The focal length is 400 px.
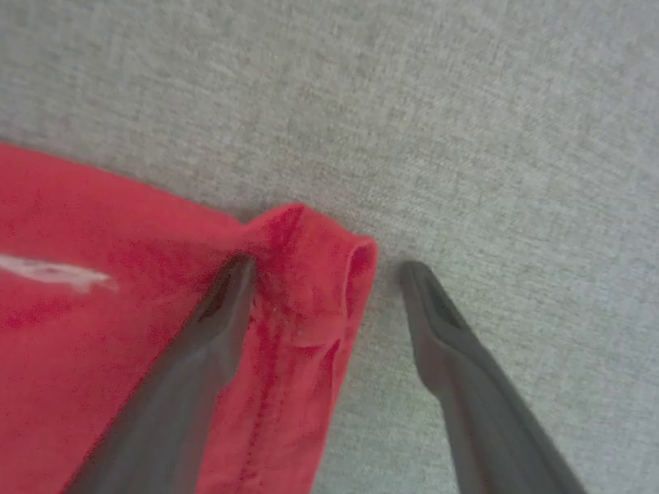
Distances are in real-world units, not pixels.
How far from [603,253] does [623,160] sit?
2.5 centimetres

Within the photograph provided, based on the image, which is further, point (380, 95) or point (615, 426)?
point (615, 426)

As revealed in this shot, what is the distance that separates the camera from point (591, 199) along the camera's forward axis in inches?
4.17

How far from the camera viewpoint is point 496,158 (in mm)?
102

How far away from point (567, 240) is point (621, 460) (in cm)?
7.3

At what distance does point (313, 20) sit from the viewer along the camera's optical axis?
0.287ft

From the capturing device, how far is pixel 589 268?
0.355 ft

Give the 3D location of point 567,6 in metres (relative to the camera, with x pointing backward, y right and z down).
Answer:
(-0.097, 0.058, -0.059)

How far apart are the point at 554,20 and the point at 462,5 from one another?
2.4 centimetres

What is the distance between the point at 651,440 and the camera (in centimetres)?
12.4

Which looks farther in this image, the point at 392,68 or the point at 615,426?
the point at 615,426

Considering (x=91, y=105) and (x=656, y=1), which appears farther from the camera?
(x=656, y=1)

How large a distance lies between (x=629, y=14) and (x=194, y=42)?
0.349 ft

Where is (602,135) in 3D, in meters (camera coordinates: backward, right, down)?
(-0.104, 0.070, -0.029)

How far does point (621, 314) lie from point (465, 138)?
0.07m

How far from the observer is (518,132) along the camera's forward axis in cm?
10.1

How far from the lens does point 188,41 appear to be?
0.08 metres

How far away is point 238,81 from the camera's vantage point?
8.6 centimetres

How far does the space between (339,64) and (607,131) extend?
7.1 cm

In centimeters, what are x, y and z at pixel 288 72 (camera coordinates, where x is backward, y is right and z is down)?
(-8.8, -0.9, -3.9)

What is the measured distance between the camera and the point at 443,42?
0.307 feet
